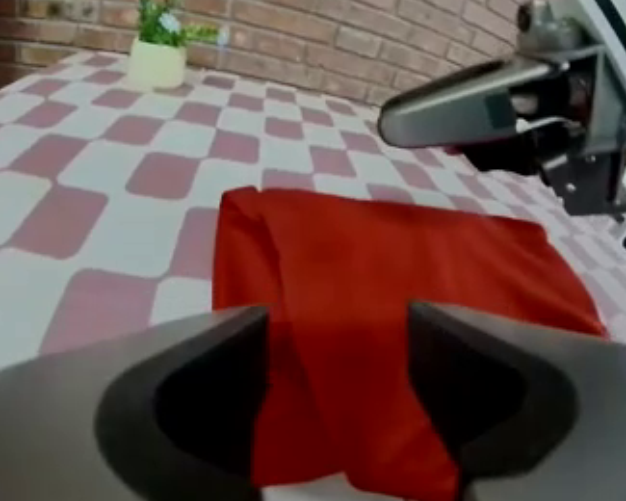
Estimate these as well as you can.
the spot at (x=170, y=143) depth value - 326 mm.
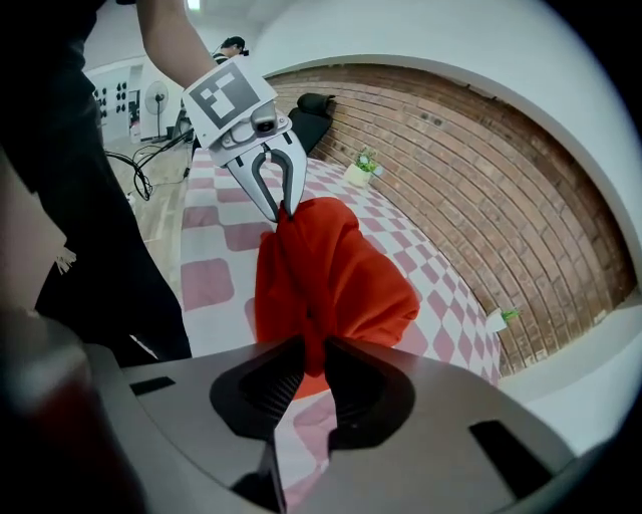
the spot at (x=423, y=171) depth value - 528 mm.
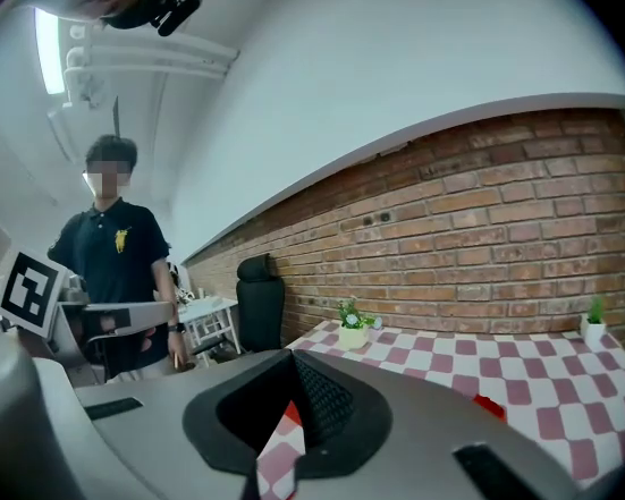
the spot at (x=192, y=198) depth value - 1790 mm.
